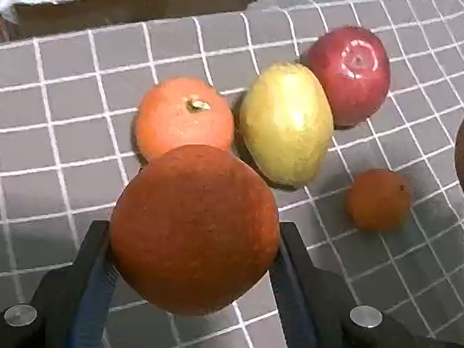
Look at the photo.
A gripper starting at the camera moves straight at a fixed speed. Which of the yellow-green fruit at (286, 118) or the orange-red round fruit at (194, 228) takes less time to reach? the orange-red round fruit
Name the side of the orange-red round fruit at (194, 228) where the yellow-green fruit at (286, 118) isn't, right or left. left
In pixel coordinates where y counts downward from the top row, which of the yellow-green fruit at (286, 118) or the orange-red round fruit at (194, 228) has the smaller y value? the yellow-green fruit
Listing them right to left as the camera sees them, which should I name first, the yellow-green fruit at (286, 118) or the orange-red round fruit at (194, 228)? the yellow-green fruit
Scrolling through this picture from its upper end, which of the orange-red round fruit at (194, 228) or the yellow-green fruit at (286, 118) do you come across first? the yellow-green fruit
